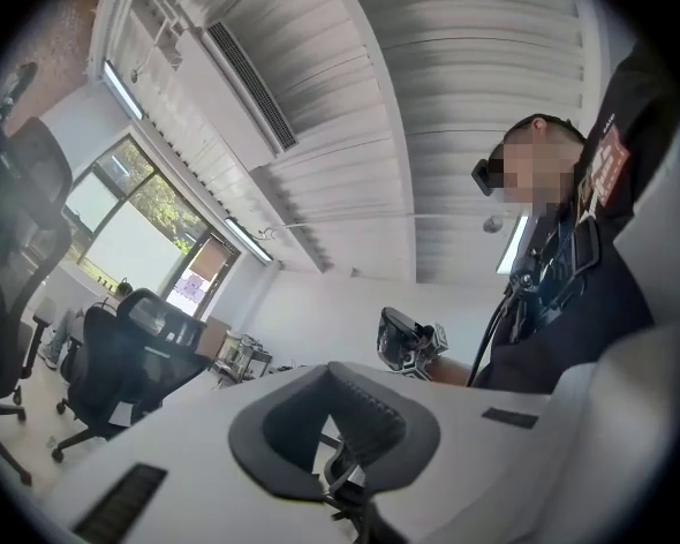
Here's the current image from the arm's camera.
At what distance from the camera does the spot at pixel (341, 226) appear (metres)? Approximately 3.785 m
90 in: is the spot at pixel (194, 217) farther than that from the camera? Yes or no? Yes
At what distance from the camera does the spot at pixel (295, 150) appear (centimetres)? Approximately 247.4 cm
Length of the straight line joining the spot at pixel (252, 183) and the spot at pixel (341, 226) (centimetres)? Approximately 208.9 cm
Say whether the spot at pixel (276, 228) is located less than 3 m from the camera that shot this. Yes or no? No
